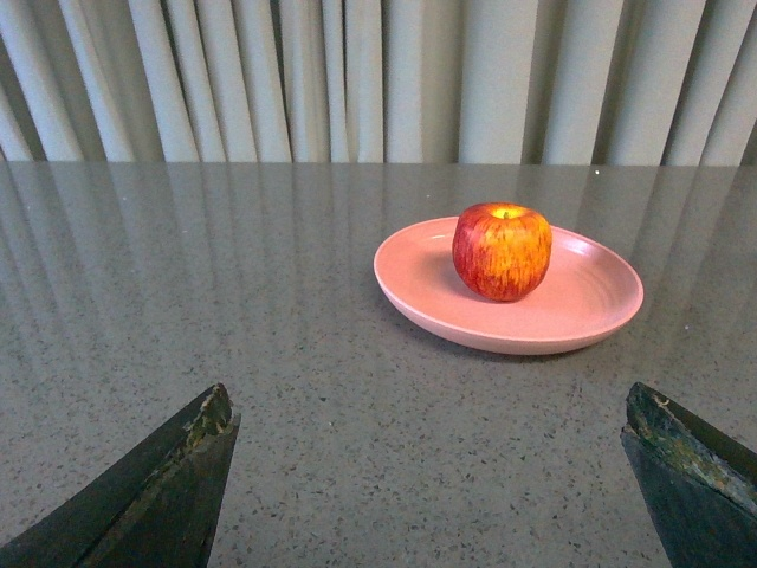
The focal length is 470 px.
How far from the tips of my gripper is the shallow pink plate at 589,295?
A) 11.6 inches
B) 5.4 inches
A)
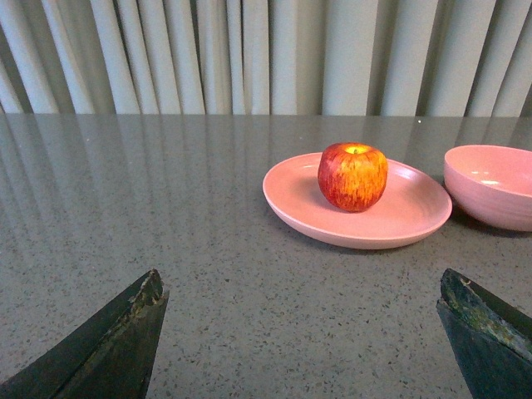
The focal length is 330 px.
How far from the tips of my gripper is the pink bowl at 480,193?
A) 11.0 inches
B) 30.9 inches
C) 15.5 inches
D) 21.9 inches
A)
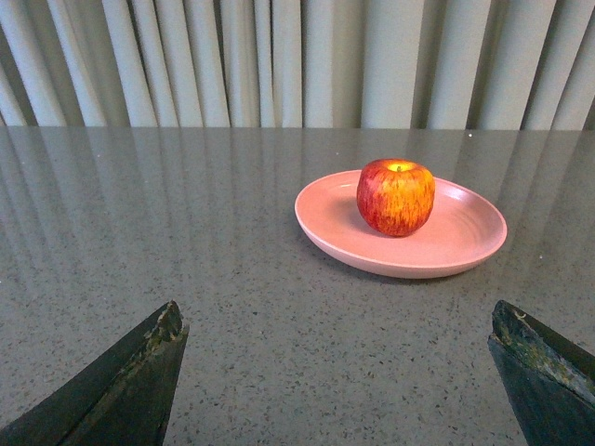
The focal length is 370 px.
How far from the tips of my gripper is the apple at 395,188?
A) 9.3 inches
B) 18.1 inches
A)
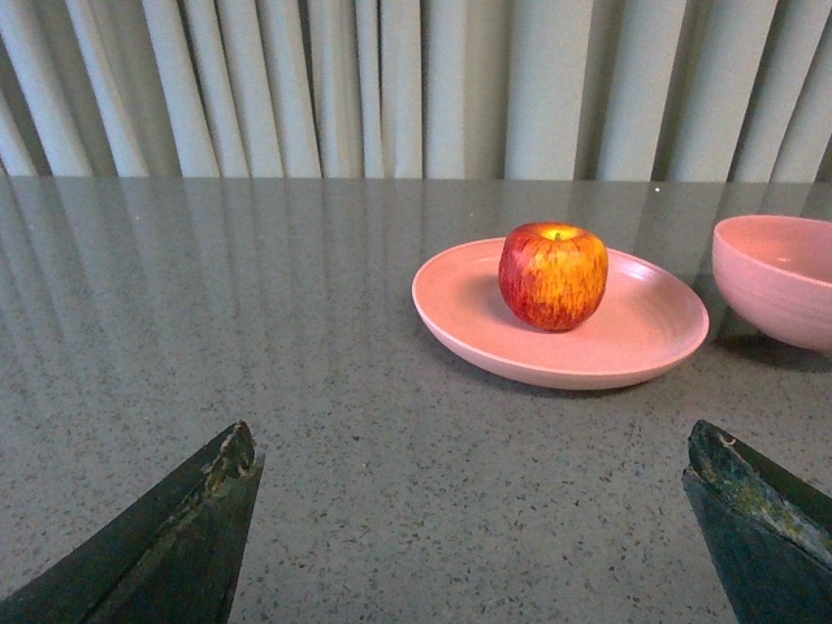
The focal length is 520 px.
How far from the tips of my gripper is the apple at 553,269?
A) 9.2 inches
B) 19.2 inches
A)
